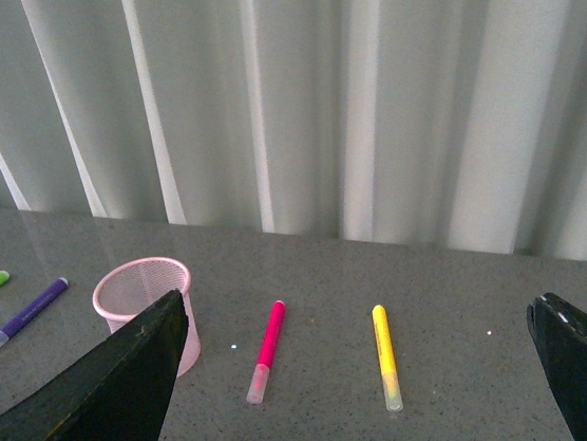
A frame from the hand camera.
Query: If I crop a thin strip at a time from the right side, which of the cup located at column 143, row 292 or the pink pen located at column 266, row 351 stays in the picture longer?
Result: the cup
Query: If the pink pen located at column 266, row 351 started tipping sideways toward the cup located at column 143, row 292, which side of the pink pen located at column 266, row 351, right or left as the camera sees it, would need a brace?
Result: left
